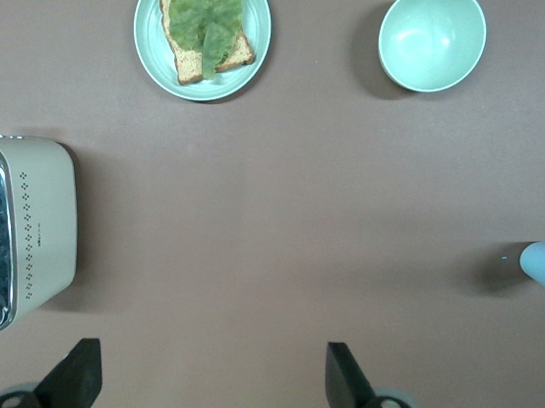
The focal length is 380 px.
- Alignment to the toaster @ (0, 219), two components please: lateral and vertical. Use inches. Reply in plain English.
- Jog 10.9 in to the left and 1.4 in up.
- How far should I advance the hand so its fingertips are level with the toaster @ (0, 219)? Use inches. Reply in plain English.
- Close to 11.6 in.
